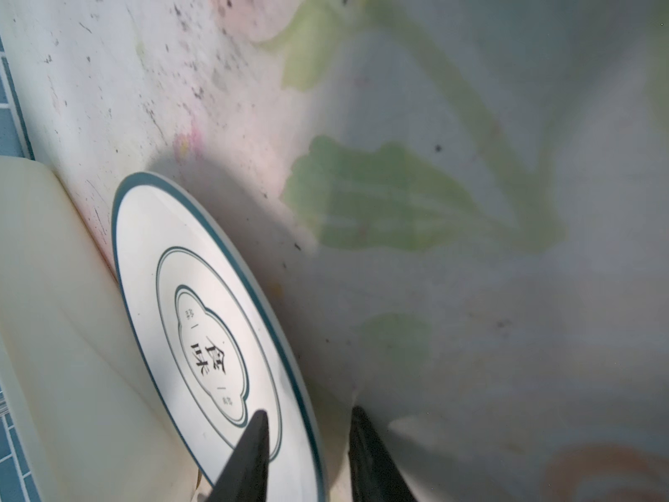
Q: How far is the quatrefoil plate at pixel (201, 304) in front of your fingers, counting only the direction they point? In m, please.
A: 0.053 m ahead.
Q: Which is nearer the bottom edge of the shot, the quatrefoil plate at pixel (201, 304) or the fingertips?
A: The fingertips are nearer the bottom of the shot than the quatrefoil plate at pixel (201, 304).
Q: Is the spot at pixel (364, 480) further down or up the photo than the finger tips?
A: In the photo, the spot at pixel (364, 480) appears further down.
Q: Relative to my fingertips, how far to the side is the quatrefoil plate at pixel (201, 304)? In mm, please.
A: 49 mm to the left, approximately.
